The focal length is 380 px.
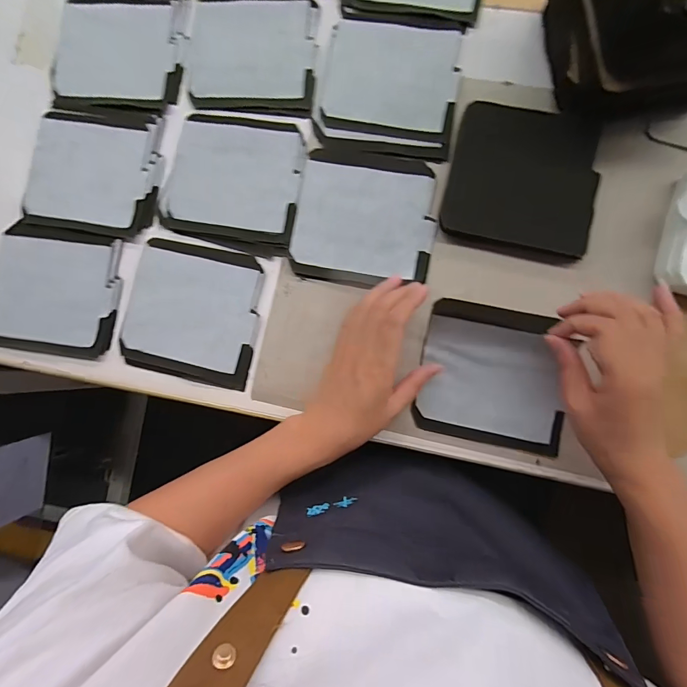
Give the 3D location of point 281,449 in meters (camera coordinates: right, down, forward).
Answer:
(-0.055, 0.093, 0.336)

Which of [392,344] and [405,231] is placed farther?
[405,231]

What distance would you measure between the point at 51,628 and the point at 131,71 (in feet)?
1.649

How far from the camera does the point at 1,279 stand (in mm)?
407

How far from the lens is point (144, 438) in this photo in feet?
3.867

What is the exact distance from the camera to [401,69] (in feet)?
1.302

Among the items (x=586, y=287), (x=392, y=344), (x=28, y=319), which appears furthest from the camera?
(x=28, y=319)

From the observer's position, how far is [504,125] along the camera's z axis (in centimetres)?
38.3

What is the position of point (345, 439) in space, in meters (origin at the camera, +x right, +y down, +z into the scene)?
(0.001, 0.083, 0.329)

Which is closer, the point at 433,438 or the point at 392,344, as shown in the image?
the point at 392,344

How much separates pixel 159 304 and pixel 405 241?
26.3 centimetres

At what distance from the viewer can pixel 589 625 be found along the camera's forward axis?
25.1 centimetres

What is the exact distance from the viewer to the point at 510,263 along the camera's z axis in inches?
15.44

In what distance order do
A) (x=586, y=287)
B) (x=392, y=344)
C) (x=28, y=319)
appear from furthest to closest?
(x=28, y=319) > (x=586, y=287) > (x=392, y=344)

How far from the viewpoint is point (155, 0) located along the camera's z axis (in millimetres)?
420

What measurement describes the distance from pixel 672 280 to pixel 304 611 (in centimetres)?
39.7

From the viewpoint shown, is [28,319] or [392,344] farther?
[28,319]

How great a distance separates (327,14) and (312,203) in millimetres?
206

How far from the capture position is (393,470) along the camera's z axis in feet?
1.138

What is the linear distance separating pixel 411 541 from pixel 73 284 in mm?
408

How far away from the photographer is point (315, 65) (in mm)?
404

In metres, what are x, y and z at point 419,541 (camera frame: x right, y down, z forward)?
(0.049, 0.128, 0.248)

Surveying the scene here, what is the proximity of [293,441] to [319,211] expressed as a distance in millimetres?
229
